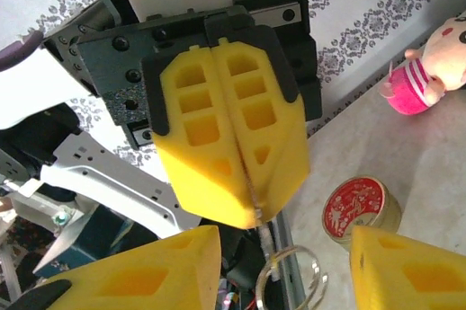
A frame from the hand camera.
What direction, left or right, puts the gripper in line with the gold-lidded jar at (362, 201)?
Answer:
Right.
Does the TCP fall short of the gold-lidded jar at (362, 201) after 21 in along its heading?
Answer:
No.
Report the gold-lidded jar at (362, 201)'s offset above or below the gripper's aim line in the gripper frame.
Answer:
9.2 in down.
